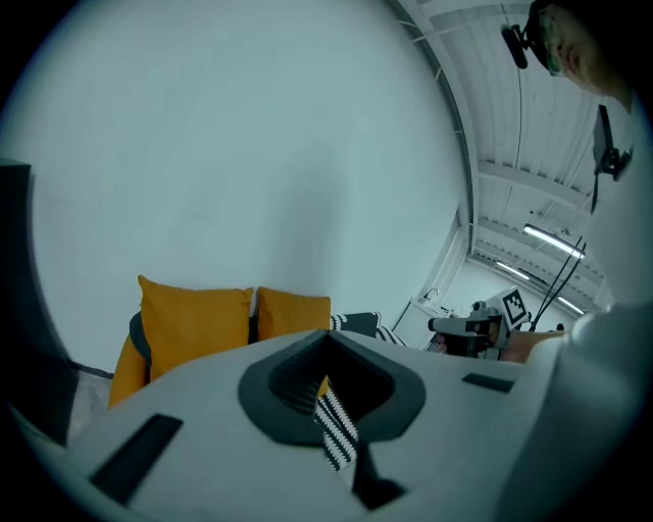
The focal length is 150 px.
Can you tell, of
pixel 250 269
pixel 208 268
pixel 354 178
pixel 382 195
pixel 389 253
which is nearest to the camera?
pixel 208 268

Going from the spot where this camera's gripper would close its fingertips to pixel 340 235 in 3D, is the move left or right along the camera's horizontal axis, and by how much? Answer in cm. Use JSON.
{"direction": "right", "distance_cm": 6.7}

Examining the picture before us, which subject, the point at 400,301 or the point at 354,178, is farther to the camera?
the point at 400,301

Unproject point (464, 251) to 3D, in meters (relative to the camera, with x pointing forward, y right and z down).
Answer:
(3.865, 4.453, -0.287)

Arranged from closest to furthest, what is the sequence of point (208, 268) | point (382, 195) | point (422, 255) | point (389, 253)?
point (208, 268) < point (382, 195) < point (389, 253) < point (422, 255)

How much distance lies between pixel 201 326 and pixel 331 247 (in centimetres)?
59.7

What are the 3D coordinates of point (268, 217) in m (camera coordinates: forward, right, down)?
(0.512, -0.197, -0.151)

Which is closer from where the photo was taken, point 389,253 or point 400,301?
point 389,253

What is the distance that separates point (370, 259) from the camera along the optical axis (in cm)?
94.9

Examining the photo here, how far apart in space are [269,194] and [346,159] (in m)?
0.36

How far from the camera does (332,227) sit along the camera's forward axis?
68.5cm

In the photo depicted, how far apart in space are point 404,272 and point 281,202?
1274 millimetres

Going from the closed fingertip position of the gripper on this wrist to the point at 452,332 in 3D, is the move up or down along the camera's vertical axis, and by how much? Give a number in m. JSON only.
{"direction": "down", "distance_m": 0.069}

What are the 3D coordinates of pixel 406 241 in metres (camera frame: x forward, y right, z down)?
(1.131, 0.654, -0.154)

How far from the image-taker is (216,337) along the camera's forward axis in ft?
1.25

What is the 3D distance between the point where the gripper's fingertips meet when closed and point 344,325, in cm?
93.3

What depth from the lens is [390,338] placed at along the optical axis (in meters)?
1.16

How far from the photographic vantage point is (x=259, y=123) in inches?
14.07

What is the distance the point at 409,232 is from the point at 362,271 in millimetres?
546

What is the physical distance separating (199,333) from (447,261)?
427.2 centimetres

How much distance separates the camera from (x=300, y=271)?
68.6cm

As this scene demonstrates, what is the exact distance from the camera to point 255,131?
36.3 centimetres

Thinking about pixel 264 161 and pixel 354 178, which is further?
pixel 354 178

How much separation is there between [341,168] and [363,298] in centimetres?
87.4

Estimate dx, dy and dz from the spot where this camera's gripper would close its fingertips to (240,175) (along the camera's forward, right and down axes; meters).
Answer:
(0.294, -0.268, -0.315)

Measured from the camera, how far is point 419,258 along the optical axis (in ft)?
4.74

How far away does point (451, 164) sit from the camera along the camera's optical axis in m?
1.16
